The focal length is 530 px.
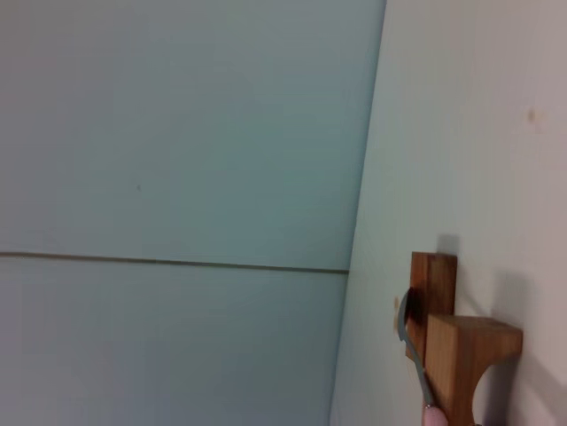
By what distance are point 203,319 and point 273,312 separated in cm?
6.9

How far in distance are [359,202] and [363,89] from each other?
0.109 m

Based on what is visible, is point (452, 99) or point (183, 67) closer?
point (452, 99)

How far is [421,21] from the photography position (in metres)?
0.390

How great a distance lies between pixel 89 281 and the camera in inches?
19.79

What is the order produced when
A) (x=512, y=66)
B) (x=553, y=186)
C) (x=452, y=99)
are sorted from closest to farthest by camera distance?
1. (x=553, y=186)
2. (x=512, y=66)
3. (x=452, y=99)

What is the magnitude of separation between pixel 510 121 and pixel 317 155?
10.97 inches

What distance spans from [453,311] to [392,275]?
11.4 cm

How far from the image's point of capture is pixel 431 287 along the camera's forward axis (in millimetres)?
295

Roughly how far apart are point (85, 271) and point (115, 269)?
2.7cm

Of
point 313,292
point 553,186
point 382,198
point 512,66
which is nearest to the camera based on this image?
point 553,186

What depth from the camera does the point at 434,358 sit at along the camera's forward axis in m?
0.246

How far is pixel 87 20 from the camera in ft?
1.512

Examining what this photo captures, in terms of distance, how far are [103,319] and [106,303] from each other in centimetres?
1.6

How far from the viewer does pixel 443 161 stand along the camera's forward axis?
12.83 inches

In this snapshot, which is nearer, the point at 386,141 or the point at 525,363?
the point at 525,363

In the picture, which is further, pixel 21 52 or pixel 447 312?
pixel 21 52

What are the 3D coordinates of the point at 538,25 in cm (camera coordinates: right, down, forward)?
(10.7, -8.1, 23.3)

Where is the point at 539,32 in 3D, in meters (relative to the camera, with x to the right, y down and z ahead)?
(0.107, -0.078, 0.231)

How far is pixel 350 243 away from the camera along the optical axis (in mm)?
540

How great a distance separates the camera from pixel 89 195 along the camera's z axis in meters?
0.490

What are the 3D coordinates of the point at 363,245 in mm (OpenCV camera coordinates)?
(69, 29, 500)

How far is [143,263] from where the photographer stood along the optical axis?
506mm
